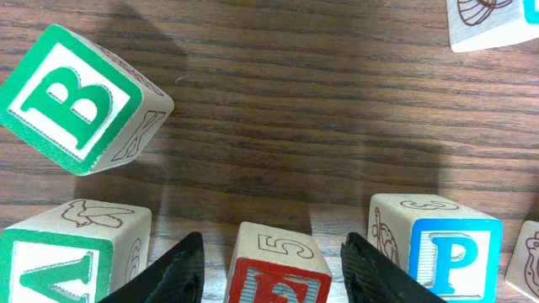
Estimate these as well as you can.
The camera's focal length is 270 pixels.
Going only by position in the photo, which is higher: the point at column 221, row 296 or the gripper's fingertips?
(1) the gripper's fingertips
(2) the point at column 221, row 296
1
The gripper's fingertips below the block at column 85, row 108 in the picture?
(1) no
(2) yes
2
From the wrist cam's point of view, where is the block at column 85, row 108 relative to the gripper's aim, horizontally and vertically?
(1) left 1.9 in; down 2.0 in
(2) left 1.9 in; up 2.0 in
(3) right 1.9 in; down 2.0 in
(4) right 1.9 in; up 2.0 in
2
